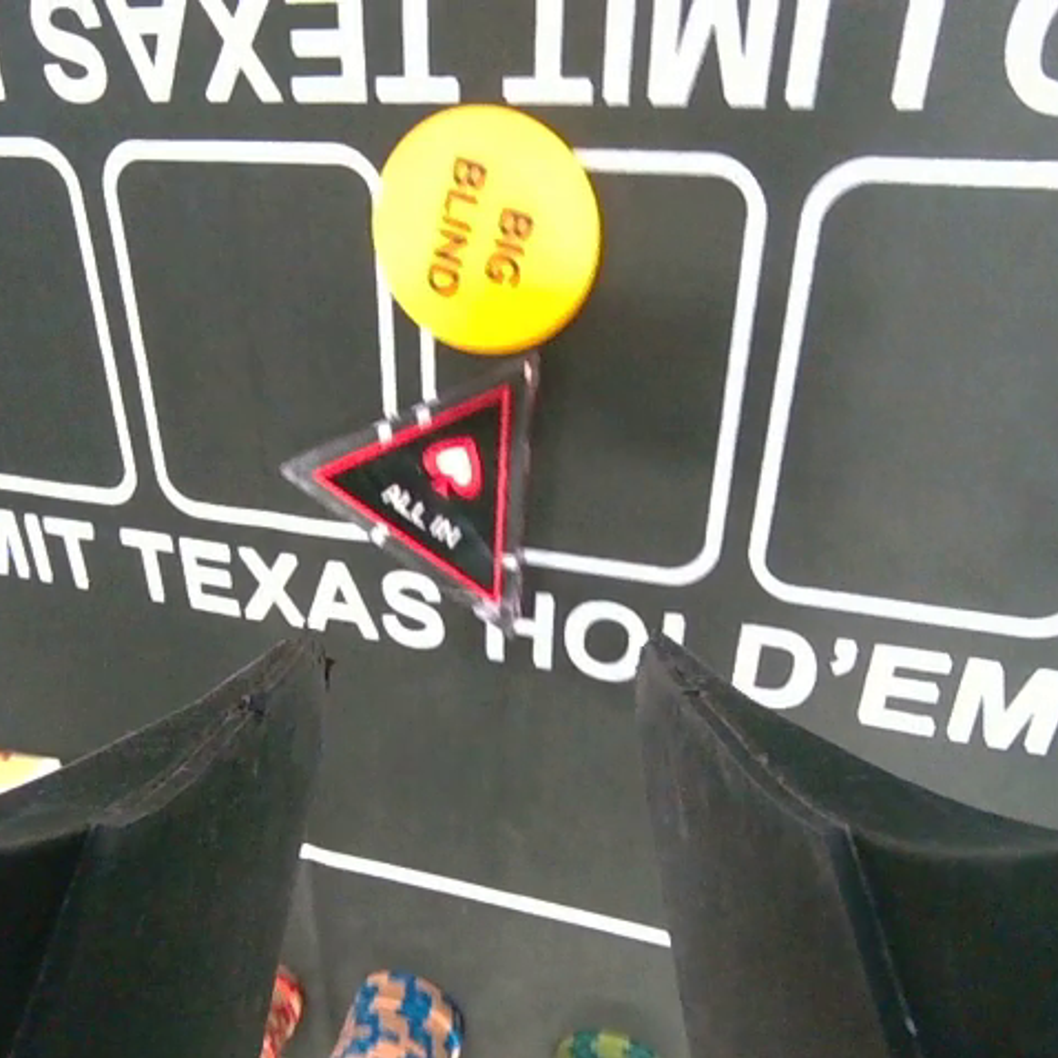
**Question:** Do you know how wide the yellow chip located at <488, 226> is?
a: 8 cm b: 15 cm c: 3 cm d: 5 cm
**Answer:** d

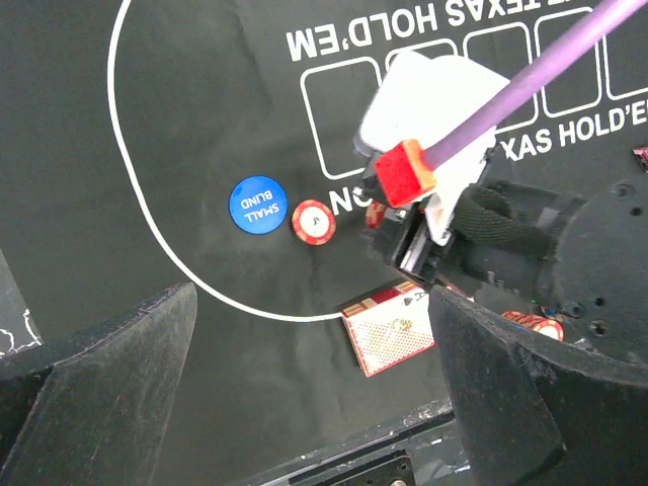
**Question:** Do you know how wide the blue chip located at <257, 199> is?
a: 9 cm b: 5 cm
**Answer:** b

